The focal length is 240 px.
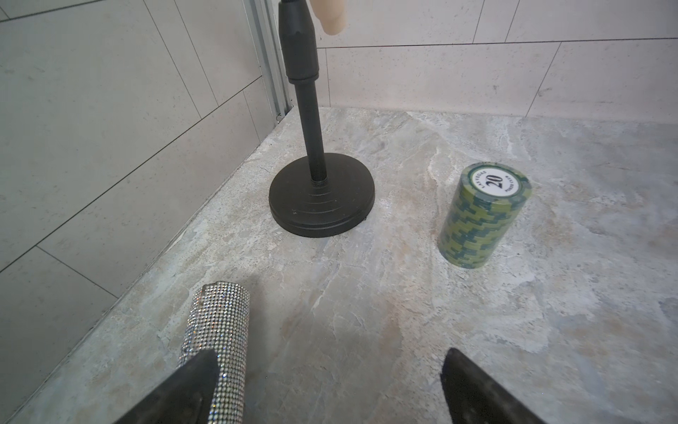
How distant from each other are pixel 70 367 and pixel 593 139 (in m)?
0.536

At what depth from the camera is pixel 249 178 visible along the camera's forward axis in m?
0.306

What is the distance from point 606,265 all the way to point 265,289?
261 millimetres

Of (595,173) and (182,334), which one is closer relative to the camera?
(182,334)

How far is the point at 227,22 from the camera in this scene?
30.4cm

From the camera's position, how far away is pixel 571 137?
27.7cm

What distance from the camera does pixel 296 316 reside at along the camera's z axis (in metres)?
0.178

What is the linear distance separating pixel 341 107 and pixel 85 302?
0.392 m

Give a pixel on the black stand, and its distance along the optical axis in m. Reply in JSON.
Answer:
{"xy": [321, 194], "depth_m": 0.238}

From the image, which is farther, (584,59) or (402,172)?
(584,59)

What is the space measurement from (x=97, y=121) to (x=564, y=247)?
403 millimetres

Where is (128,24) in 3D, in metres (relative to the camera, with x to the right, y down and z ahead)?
(-0.180, -0.166, 0.213)

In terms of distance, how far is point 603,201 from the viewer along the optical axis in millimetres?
213

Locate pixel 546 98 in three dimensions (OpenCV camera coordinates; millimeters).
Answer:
(300, -160, 327)

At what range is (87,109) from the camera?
0.199 meters

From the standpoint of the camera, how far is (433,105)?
1.242 feet

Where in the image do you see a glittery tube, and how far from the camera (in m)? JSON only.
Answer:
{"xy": [220, 330], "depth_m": 0.144}

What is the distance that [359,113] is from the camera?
37.7cm

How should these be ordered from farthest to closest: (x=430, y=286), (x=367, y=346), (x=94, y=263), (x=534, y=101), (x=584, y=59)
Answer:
(x=534, y=101)
(x=584, y=59)
(x=94, y=263)
(x=430, y=286)
(x=367, y=346)
